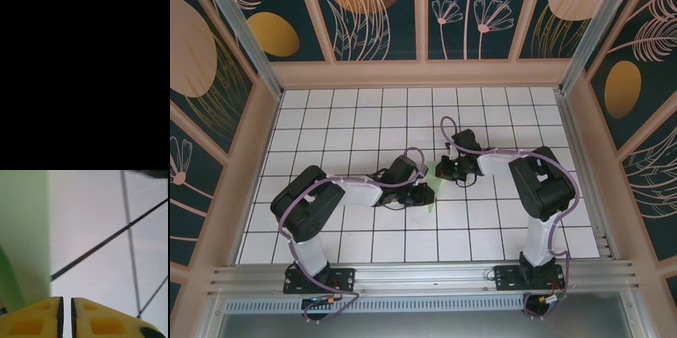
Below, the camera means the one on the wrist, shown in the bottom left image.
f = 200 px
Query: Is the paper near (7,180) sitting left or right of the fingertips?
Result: left
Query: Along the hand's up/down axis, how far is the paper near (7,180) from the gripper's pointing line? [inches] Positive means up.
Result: 2.1
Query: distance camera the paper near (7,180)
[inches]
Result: 3.7
